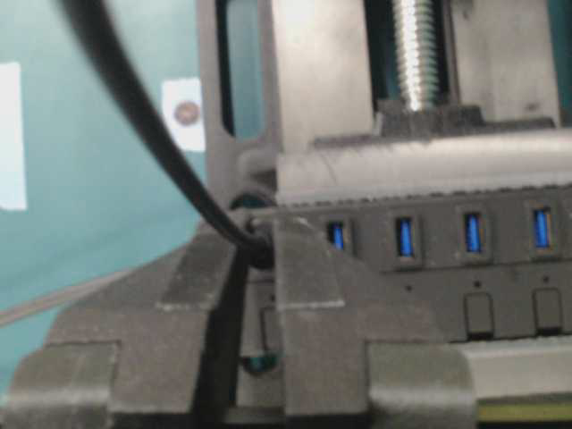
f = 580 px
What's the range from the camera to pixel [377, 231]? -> approximately 182mm
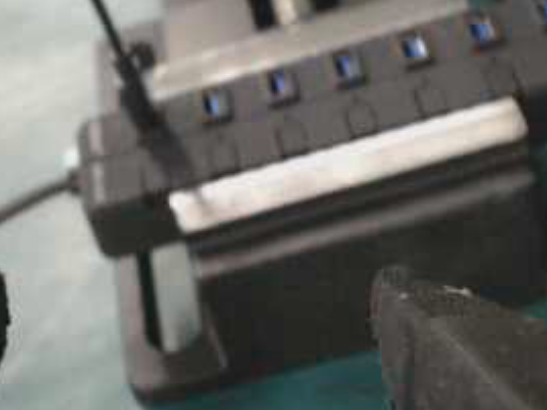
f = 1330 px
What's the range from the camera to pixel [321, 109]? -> approximately 396mm
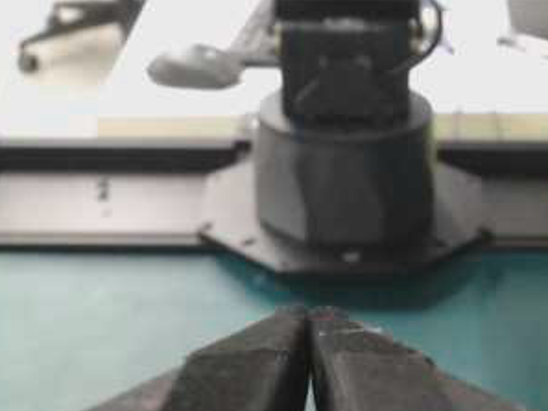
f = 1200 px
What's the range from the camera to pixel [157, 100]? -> approximately 1358mm
